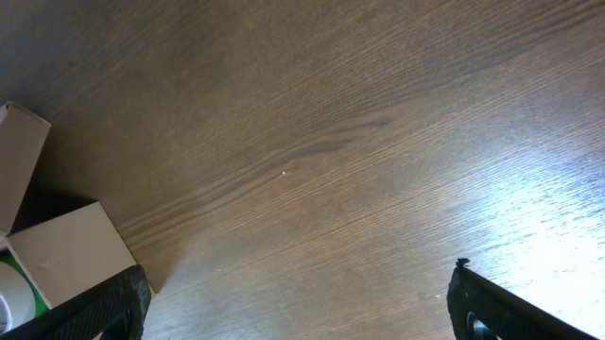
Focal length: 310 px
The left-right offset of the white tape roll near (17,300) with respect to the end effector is 30.6 cm to the left.
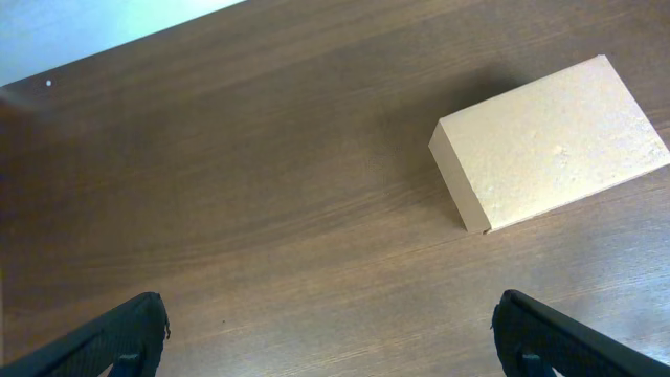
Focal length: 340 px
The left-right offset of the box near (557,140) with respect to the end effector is 23.8 cm to the right.
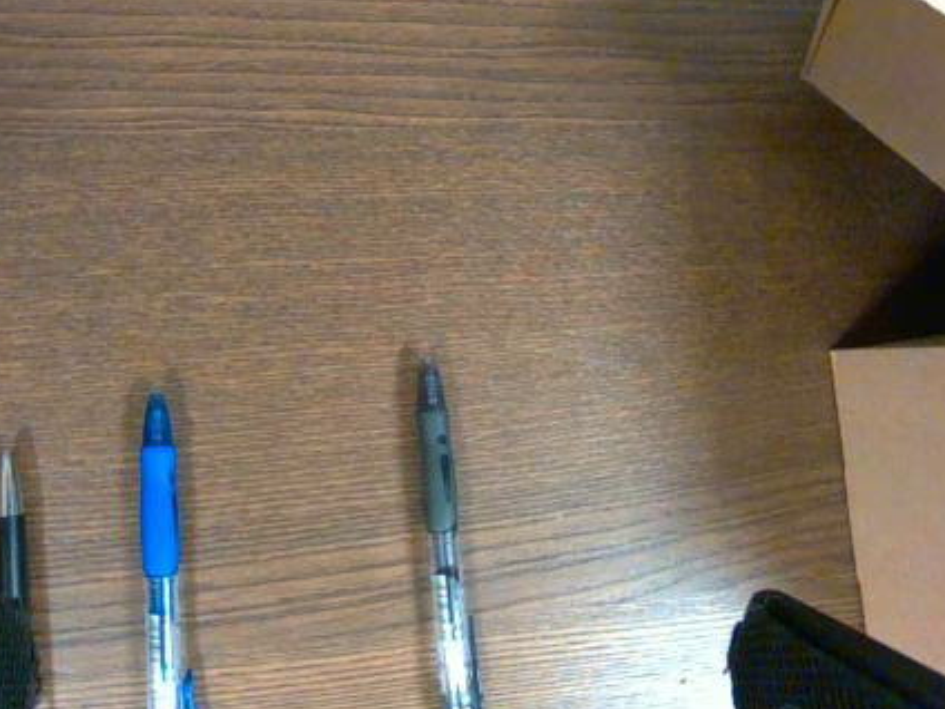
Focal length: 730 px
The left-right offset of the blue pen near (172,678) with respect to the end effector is 7.1 cm to the left.
